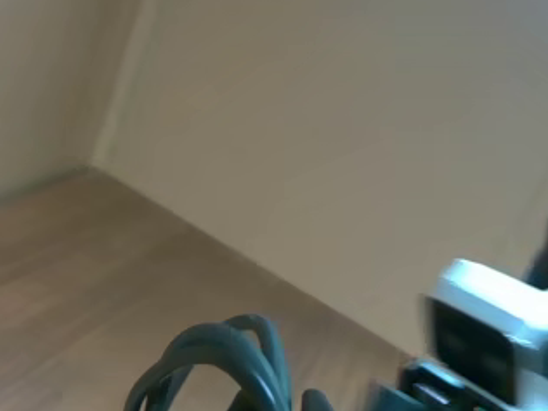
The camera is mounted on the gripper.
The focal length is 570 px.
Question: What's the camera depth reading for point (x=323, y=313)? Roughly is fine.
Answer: About 898 mm.

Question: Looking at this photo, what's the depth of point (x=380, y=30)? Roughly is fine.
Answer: About 783 mm.

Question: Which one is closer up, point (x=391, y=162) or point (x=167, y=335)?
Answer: Point (x=167, y=335).

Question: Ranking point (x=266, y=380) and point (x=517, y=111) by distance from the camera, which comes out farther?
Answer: Point (x=517, y=111).

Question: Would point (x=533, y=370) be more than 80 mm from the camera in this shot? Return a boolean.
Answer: True

